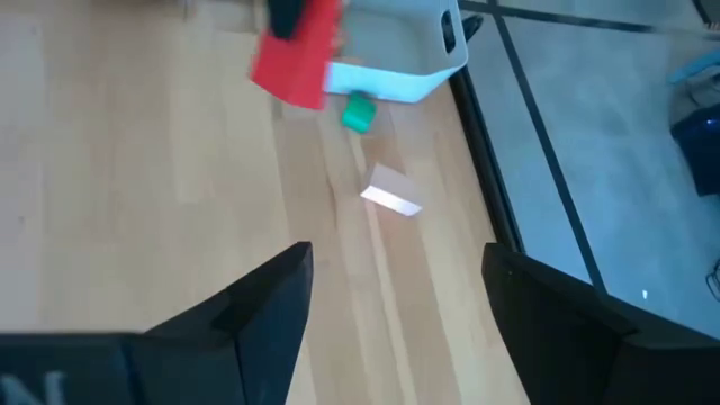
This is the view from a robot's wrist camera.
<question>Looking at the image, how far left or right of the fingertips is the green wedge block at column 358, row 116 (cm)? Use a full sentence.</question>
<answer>The left/right displacement of the green wedge block at column 358, row 116 relative to the tool tip is 1.2 centimetres to the left.</answer>
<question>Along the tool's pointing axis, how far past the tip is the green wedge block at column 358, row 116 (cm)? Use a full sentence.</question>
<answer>The approach depth from the fingertips to the green wedge block at column 358, row 116 is about 31.2 centimetres.</answer>
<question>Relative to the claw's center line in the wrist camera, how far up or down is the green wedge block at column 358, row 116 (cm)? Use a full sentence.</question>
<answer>The up/down offset of the green wedge block at column 358, row 116 from the tool axis, in the end effector's frame, is 0.1 centimetres up.</answer>
